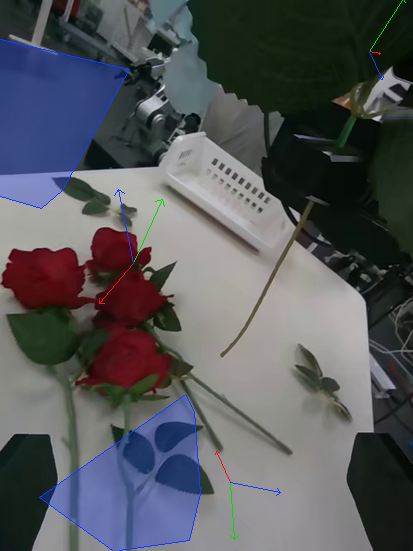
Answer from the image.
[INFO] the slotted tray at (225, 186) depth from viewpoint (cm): 103.9
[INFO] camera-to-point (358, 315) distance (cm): 95.1
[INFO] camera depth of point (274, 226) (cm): 102.5
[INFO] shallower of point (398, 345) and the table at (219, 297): table at (219, 297)
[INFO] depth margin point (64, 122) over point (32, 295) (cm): 239.3
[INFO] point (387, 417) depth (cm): 216.0
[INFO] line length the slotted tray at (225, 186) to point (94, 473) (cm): 89.0
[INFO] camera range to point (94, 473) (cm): 28.6
